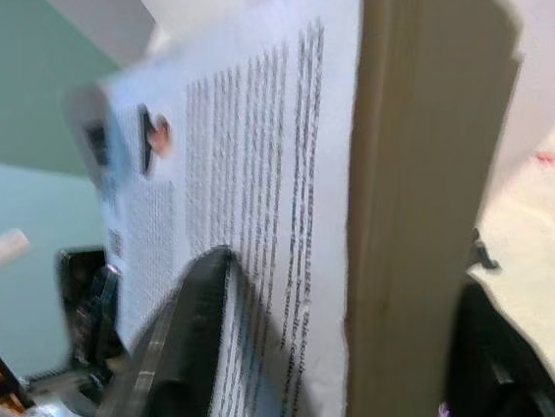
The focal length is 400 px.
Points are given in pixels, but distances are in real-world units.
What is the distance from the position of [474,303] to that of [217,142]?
0.257 ft

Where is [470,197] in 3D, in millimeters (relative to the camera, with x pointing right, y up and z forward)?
(37, 2, 75)

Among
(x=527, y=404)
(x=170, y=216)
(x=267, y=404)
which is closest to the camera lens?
(x=527, y=404)

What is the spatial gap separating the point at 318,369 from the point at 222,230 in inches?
2.04

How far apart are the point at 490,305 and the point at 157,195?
0.395ft

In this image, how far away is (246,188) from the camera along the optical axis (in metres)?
0.105

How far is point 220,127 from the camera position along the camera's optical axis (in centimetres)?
11.4

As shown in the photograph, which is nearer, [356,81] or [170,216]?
[356,81]

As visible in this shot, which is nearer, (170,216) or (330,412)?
(330,412)

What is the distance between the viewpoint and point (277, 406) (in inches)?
3.50

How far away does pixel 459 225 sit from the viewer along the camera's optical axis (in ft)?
0.244

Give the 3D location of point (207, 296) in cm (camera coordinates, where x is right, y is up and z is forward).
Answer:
(-1.4, -1.7, 7.9)

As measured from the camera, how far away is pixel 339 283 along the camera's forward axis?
0.232 feet

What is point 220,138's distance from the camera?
115mm

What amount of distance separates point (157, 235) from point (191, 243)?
30 mm

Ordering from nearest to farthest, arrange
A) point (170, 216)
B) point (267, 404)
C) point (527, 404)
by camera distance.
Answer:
point (527, 404) < point (267, 404) < point (170, 216)

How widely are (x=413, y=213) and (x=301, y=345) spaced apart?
3.6cm

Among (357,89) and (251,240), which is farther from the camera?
(251,240)

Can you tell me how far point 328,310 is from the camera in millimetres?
74

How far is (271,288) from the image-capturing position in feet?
0.295

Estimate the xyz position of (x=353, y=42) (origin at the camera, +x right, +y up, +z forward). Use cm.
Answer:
(1.3, 2.7, 6.5)

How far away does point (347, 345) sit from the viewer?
0.231ft

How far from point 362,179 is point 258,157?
40 mm
